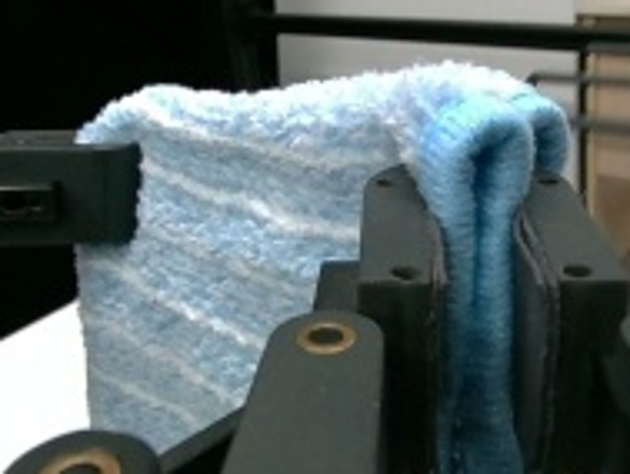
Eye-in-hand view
Measured from the camera, the closer of the spot at 441,191 and the doubled towel located at 245,258 is the spot at 441,191.
The range from the camera to the spot at 68,195 is 181 millimetres.
From where the picture was taken, the spot at 231,215 is about 161 millimetres away.
The depth of the spot at 565,405 is 78 millimetres.
From the lens, the spot at 595,48 is about 1083 millimetres away.
The z-distance from the camera to the spot at 121,378 is 186 millimetres.
distance from the spot at 565,405 to the doubled towel located at 245,258 is roughly 90 millimetres
